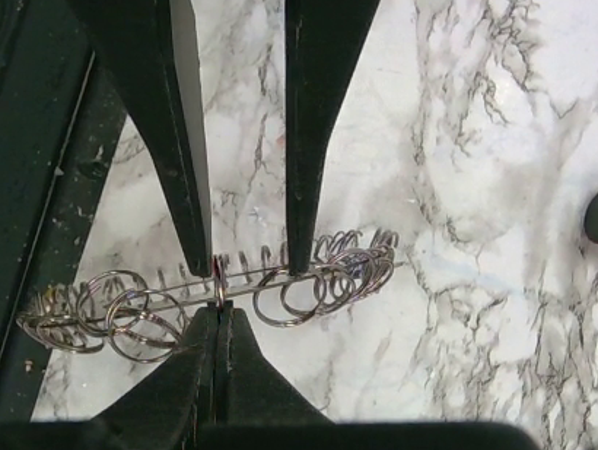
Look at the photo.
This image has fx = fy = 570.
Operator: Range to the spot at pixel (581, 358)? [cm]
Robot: About 36.4cm
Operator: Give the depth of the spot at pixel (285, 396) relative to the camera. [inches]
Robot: About 3.5in
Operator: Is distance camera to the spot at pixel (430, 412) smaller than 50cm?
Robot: Yes
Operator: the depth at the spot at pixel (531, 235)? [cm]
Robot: About 36.2cm
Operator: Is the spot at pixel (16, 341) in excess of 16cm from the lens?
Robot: Yes
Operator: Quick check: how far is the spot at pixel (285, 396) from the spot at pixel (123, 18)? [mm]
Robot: About 71mm
